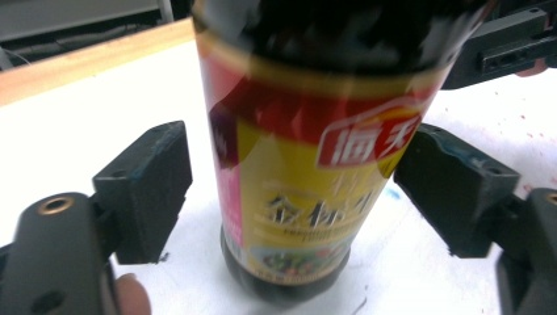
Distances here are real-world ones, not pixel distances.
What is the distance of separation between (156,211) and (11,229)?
129 millimetres

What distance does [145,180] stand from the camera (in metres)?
0.074

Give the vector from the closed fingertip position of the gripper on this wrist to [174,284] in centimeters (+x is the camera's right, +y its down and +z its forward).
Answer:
(-6.5, 7.8, 5.6)

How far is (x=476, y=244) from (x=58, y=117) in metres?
0.286

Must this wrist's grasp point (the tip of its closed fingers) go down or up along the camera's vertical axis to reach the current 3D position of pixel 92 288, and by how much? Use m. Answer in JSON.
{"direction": "down", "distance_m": 0.027}

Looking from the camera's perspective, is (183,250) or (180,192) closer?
(180,192)

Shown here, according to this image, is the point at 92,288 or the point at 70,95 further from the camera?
the point at 70,95

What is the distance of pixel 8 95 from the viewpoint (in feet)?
0.741

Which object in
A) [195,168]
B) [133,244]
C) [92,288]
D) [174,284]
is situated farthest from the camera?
[195,168]

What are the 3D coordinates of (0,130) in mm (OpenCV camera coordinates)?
(-193, -19, 196)

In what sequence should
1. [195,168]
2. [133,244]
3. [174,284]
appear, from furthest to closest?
1. [195,168]
2. [174,284]
3. [133,244]

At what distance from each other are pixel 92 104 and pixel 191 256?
0.181 metres

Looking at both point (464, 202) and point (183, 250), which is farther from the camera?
point (183, 250)

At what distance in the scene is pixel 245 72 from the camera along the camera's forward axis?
0.198 feet

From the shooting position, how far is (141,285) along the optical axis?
15.0 centimetres

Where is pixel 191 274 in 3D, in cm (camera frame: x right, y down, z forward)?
(-5.3, 7.1, 17.3)

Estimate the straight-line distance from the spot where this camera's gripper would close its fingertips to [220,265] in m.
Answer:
0.117

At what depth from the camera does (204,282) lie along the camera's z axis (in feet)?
0.566

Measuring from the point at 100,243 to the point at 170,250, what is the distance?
129 mm

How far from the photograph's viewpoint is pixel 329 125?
0.221 ft

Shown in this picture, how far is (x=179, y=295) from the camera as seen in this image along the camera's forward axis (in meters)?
0.160

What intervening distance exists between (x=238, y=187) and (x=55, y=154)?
0.606 ft

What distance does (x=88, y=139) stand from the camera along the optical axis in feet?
0.739

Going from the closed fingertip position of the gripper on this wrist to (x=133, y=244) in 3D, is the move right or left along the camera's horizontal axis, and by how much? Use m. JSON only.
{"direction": "left", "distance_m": 0.044}

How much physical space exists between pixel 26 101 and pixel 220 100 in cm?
24.8

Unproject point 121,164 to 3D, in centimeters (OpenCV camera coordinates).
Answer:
(-4.1, 0.2, 7.4)

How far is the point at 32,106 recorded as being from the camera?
0.744ft
